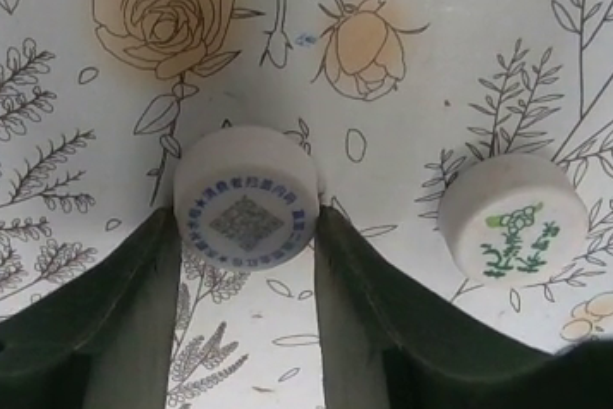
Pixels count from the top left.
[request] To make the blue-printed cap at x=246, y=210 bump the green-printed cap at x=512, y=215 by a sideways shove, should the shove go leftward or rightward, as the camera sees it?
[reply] rightward
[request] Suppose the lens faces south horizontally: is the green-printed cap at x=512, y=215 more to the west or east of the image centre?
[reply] west
